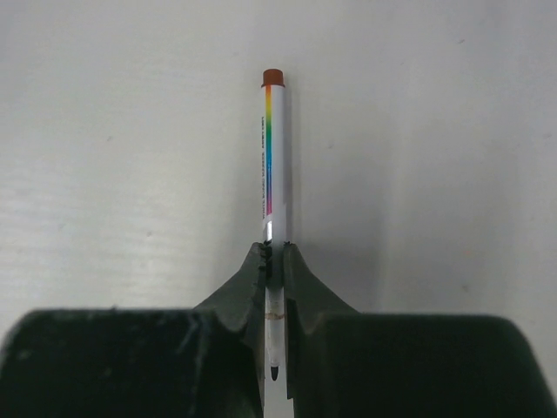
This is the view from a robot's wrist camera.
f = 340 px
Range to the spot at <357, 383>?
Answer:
3.0 centimeters
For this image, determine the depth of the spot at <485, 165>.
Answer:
15.2 centimeters
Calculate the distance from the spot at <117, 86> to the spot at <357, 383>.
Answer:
16.7 centimeters
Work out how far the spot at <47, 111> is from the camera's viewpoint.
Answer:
15.7 centimeters
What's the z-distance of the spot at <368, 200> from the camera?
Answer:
15.4 centimeters
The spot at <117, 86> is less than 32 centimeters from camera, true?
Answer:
Yes
